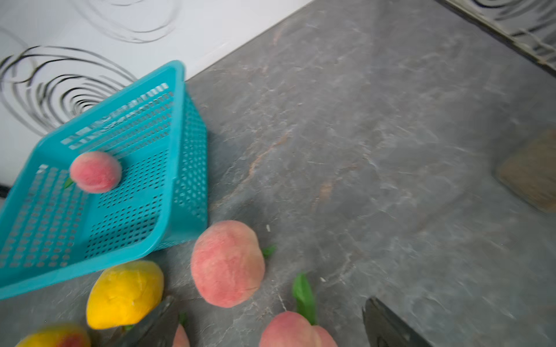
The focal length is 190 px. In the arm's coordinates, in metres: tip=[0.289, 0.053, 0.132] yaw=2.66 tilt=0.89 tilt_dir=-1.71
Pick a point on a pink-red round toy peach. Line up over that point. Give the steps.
Pink-red round toy peach: pixel (226, 258)
Spot straight below the gripper: (325, 266)
Offset right in the picture ≈ -0.081 m
Offset up in the picture ≈ 0.007 m
Picture right, in the arm's axes = (cos(yaw), sin(yaw)) = (cos(2.66), sin(2.66)) = (-0.886, 0.463)
Picture up, in the arm's axes = (-sin(yaw), cos(yaw)) = (-0.463, -0.886)
Move = offset right × picture right + offset up × picture up = -0.081 × (-0.886, 0.463) + 0.007 × (-0.463, -0.886) = (0.069, -0.044) m
Target = tip + move = (0.289, 0.053) + (0.069, -0.044) = (0.358, 0.009) m
Length of the move = √(0.069² + (-0.044)²) = 0.082 m
Already lined up (within 0.02 m)? 0.082 ≥ 0.02, so no
